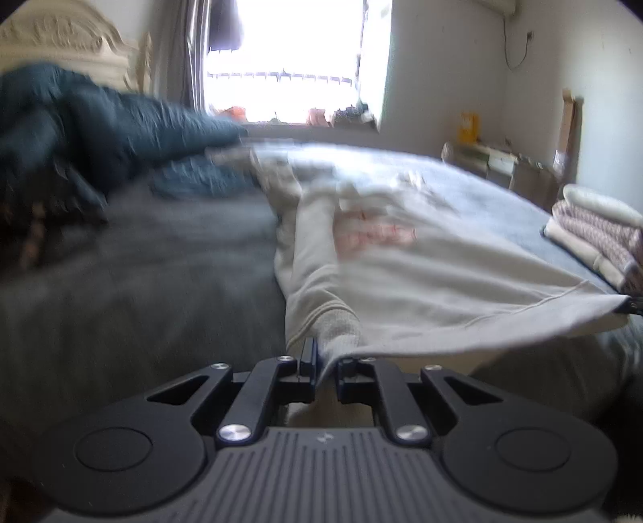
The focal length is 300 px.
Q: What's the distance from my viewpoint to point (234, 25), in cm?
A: Estimated at 180.6 centimetres.
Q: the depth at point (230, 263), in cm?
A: 34.8 centimetres or so.
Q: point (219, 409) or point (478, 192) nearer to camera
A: Point (219, 409) is nearer the lens.
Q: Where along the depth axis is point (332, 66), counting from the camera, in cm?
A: Depth: 245.6 centimetres.
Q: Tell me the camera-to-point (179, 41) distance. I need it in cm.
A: The depth is 155.5 centimetres.
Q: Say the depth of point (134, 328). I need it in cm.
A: About 23.4 centimetres.
